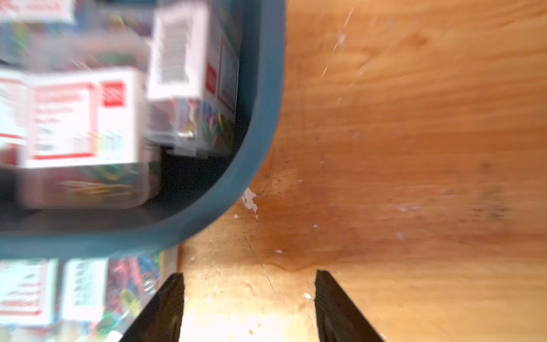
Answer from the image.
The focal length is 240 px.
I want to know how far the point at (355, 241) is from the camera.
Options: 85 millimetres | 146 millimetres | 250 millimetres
146 millimetres
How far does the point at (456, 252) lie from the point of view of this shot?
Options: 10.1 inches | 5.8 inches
5.8 inches
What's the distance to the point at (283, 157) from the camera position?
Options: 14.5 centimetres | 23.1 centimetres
14.5 centimetres
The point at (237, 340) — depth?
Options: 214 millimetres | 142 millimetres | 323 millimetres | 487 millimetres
142 millimetres
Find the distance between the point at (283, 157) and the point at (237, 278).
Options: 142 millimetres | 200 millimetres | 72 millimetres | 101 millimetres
72 millimetres
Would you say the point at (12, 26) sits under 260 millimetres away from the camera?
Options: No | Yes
Yes
